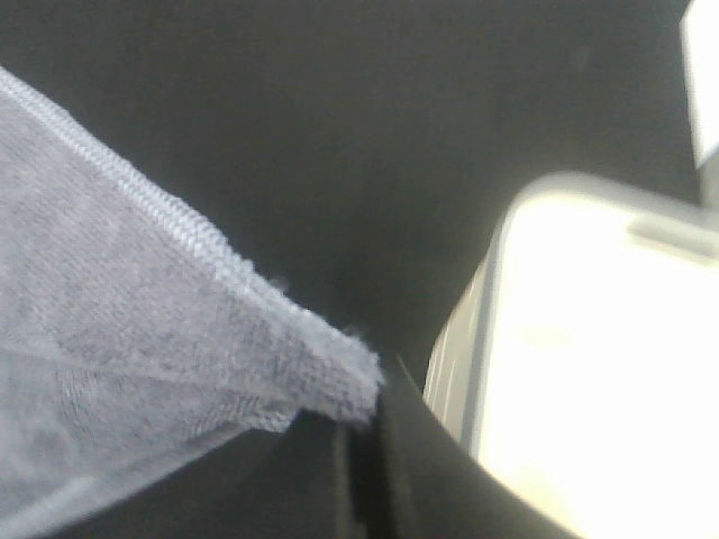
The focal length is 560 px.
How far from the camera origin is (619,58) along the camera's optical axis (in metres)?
0.73

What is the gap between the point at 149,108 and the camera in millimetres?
574

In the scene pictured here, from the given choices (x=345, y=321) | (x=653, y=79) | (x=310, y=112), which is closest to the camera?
(x=345, y=321)

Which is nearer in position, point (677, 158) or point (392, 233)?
point (392, 233)

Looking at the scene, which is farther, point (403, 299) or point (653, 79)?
point (653, 79)

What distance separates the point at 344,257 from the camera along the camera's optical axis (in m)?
0.54

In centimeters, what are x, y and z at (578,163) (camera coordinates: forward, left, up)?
(63.8, -24.6, 9.8)

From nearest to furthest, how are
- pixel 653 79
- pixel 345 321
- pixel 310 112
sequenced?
1. pixel 345 321
2. pixel 310 112
3. pixel 653 79

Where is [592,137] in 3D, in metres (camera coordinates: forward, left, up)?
(0.660, -0.272, 0.131)

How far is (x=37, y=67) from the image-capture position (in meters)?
0.57

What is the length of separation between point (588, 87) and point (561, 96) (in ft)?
0.14

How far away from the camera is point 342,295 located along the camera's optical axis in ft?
1.70

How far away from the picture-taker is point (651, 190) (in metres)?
0.64

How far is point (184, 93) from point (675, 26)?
2.182 ft

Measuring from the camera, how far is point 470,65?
2.230 feet

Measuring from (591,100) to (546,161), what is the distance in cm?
12.3

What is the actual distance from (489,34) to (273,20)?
268mm

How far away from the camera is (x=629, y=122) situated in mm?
681

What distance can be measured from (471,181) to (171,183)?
0.31 meters

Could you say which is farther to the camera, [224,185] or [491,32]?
[491,32]

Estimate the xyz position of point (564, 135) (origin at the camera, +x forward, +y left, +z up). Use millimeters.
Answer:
(655, -237, 133)

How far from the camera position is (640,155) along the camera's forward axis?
65.9cm

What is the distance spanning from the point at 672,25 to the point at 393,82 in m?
0.43
